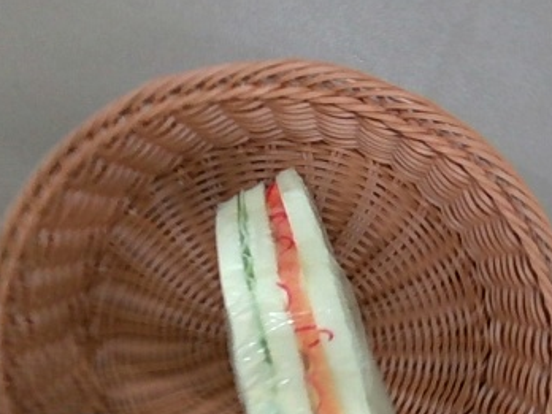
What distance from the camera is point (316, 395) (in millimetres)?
237

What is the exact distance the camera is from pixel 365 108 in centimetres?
26.4

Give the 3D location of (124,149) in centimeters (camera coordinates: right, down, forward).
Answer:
(-7.0, -2.6, 29.8)

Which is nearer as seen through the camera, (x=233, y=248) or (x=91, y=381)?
(x=233, y=248)

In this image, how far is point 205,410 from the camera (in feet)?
1.134

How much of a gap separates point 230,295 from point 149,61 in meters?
0.137

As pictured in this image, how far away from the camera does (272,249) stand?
27.7cm

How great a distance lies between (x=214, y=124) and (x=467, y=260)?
0.148 metres

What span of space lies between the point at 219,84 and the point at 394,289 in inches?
5.45

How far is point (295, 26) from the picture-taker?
1.051 feet

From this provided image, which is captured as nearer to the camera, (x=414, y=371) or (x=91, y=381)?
(x=414, y=371)

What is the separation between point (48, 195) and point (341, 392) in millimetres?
161

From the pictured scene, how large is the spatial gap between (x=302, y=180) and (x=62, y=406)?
0.181 m

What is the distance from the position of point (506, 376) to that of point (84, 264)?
23.0cm

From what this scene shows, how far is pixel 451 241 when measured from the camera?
317 mm

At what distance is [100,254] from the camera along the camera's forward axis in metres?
0.339

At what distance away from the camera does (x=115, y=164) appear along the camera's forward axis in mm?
304

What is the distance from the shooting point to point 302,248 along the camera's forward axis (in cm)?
27.1

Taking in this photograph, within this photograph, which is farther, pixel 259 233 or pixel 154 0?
pixel 154 0

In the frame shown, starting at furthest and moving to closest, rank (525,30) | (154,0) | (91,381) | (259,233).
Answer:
(91,381) > (154,0) > (525,30) > (259,233)

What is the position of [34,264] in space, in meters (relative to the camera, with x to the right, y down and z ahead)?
(-0.117, 0.028, 0.312)

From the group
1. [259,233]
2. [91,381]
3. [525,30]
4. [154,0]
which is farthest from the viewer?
[91,381]

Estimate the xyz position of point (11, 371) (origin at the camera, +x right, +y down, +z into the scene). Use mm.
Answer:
(-131, 83, 317)
